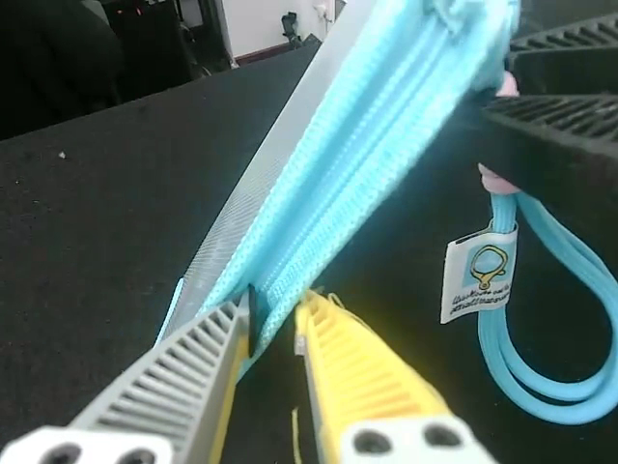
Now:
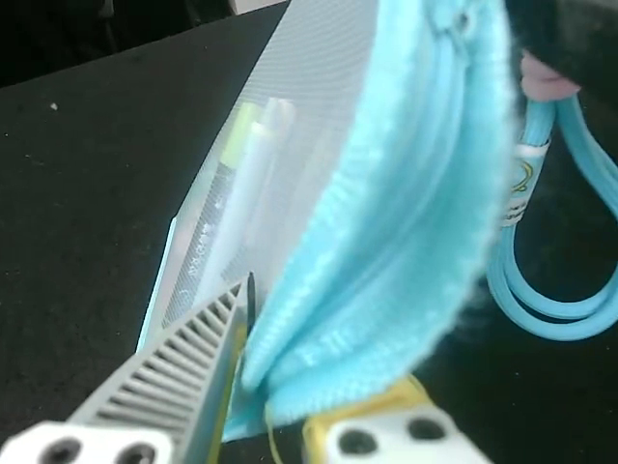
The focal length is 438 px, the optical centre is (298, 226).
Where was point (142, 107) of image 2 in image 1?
[145, 155]
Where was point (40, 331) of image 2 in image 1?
[47, 370]
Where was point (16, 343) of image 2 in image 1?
[25, 382]
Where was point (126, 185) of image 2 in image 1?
[131, 228]
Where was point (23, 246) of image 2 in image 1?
[32, 288]
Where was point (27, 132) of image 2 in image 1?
[36, 179]
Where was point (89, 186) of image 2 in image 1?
[95, 230]
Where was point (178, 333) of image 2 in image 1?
on the gripper
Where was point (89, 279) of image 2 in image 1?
[95, 320]
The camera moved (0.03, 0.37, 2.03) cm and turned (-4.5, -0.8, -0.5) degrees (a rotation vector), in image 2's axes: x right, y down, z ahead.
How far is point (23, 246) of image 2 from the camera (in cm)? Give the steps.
In image 1: (32, 288)
Lens distortion: small
With the camera's turn undone = (32, 288) rotated by (4.5, 0.8, 0.5) degrees = (42, 251)
Disparity in x = 42 − 23 = 19 px
Pixels from centre = 42 − 298 = -256 px
Depth = (focal length × move right − pixels from centre × move ahead) ÷ disparity = (438 × 0.03 − (-256) × 2.03) ÷ 19 = (13.14 − (-519.68)) ÷ 19 = 532.82 ÷ 19 = 28.0 cm
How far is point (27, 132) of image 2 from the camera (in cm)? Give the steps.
In image 1: (36, 179)
Lens distortion: small
With the camera's turn undone = (36, 179) rotated by (4.5, 0.8, 0.5) degrees = (42, 142)
Disparity in x = 42 − 27 = 15 px
Pixels from centre = 42 − 298 = -256 px
Depth = (focal length × move right − pixels from centre × move ahead) ÷ disparity = (438 × 0.03 − (-256) × 2.03) ÷ 15 = (13.14 − (-519.68)) ÷ 15 = 532.82 ÷ 15 = 35.5 cm
